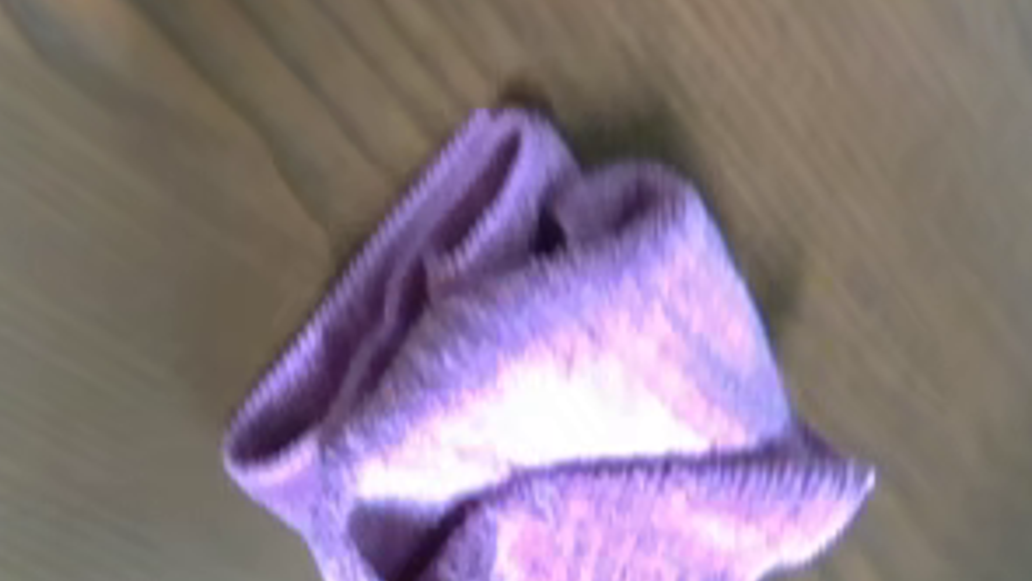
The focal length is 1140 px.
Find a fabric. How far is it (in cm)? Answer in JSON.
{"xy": [512, 428], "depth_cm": 24.8}
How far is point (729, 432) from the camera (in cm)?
27.2
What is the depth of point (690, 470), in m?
0.269
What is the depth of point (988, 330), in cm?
42.7
